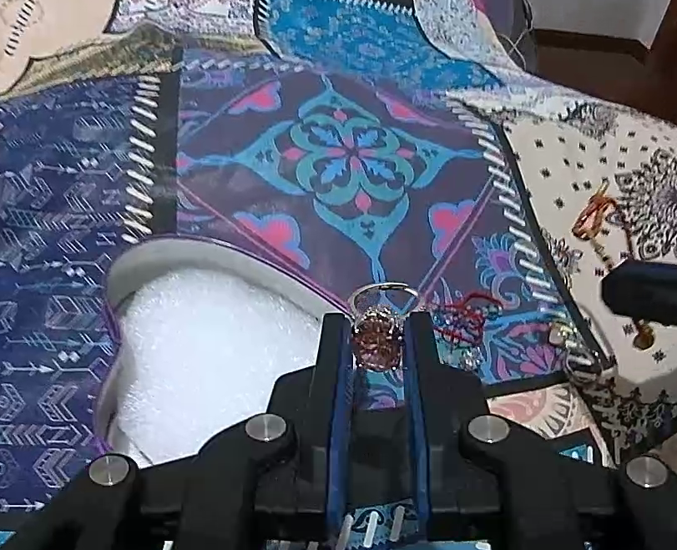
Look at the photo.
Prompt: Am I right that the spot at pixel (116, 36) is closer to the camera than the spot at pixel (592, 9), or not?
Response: Yes.

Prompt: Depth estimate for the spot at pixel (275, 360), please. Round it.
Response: Around 18 cm.

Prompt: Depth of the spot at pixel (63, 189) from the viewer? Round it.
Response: Around 23 cm.

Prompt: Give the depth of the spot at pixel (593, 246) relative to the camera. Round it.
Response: Around 28 cm.

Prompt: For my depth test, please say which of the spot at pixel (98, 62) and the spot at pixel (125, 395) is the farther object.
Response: The spot at pixel (98, 62).

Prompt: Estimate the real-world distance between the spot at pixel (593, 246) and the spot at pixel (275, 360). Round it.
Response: Around 21 cm.

